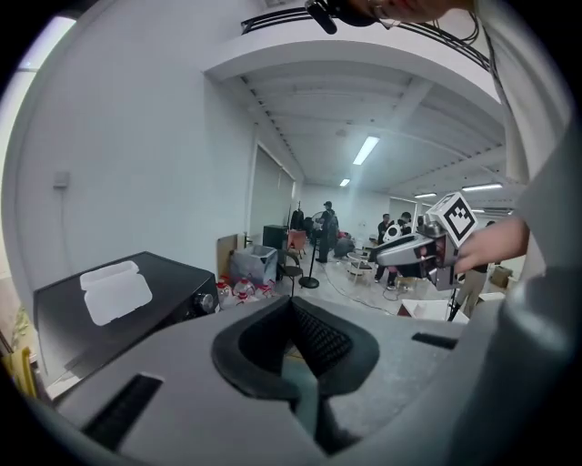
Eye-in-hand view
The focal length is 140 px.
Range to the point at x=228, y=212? 1.69 m
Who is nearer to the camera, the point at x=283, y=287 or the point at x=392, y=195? the point at x=283, y=287
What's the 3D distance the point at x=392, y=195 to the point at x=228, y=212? 6.56 m
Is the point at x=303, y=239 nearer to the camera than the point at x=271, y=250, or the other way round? the point at x=271, y=250
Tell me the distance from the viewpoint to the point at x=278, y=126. 2.28 m
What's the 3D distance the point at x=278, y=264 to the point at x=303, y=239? 2.10 m
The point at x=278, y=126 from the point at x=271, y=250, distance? 2.32 m
